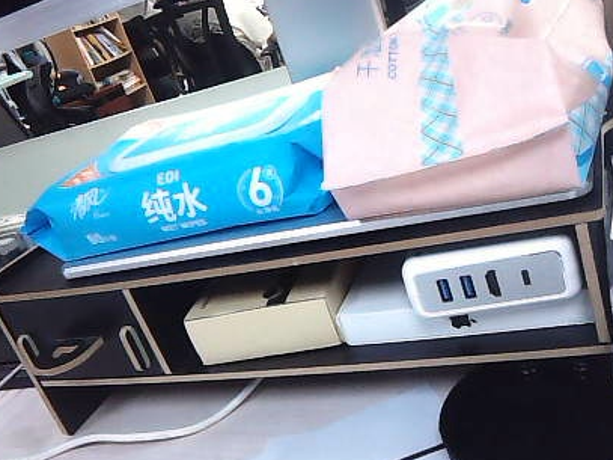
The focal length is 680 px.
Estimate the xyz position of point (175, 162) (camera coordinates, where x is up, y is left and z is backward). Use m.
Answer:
(0.036, 0.069, -0.363)

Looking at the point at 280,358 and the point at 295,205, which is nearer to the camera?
the point at 295,205

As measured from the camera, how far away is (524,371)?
0.34 m

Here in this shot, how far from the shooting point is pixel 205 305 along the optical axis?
0.40m

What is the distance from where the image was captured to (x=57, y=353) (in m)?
0.41

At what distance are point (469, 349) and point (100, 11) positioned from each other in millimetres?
273

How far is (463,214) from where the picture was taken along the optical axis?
300 millimetres

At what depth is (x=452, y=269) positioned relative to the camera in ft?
1.02

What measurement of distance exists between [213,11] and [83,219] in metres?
3.91

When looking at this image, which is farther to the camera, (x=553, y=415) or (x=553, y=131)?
(x=553, y=415)

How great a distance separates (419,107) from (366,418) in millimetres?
179

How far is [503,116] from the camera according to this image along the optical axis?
269mm

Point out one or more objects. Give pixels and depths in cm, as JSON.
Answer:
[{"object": "pink tissue pack", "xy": [467, 86], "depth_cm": 28.4}, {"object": "white USB hub", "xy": [490, 281], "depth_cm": 30.9}, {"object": "blue wipes pack", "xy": [173, 192], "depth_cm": 35.9}]

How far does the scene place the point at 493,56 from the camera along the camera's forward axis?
0.28m

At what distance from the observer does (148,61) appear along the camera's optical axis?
168.87 inches

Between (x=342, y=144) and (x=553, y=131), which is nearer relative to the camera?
(x=553, y=131)

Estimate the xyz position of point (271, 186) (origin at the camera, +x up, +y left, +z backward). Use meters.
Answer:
(0.021, 0.017, -0.337)

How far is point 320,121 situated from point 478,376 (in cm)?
15.3
